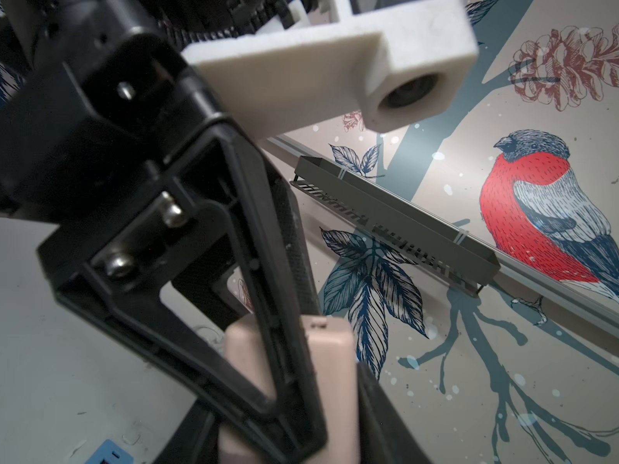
Camera distance of the surface at <560, 273>? Use millimetres. Use a full sentence.
Measured from the camera, the surface at <560, 273> is 524 mm away.
Depth-wise, which is further back, the surface at <527, 274> or the surface at <336, 271>? Use a full sentence.
Measured from the camera, the farther of the surface at <527, 274> and the surface at <336, 271> is the surface at <336, 271>.
From this vantage point, how far off is the surface at <20, 359>? Use millimetres. Use a full sentence.
From the viewpoint of this photo, the surface at <20, 359> is 290 mm away.
Which is at a greater distance from the camera, the surface at <597, 203> or the surface at <357, 437>? Use a full sentence.
Of the surface at <597, 203> and the surface at <357, 437>, the more distant from the viewpoint is the surface at <597, 203>.
What distance is there between the surface at <336, 271> and the surface at <527, 274>? Use millimetres. Use a full sentence.
The Euclidean distance from the surface at <336, 271> to the surface at <527, 274> measures 368 mm.
